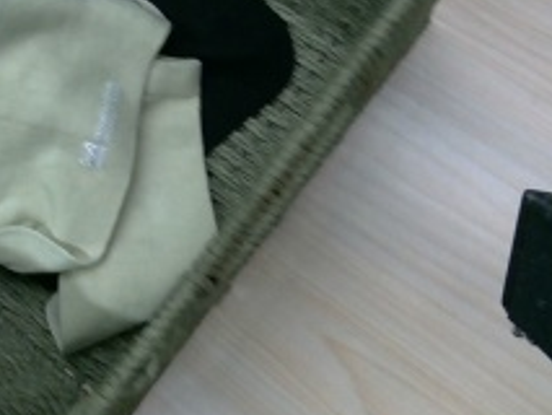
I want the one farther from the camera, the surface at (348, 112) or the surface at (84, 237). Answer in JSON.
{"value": "surface at (84, 237)"}
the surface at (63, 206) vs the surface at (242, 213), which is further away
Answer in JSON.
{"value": "surface at (63, 206)"}
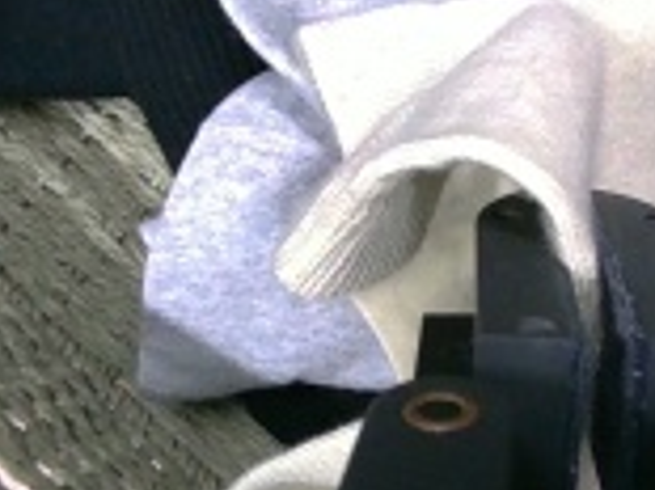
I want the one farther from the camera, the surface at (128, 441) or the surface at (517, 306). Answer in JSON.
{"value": "surface at (128, 441)"}
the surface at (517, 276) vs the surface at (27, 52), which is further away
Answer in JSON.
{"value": "surface at (27, 52)"}
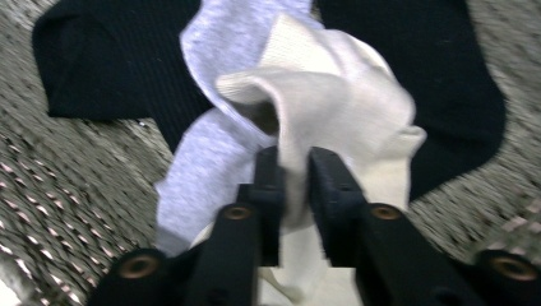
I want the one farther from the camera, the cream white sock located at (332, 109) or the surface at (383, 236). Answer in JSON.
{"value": "cream white sock located at (332, 109)"}
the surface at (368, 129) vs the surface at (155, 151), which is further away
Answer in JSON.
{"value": "surface at (155, 151)"}
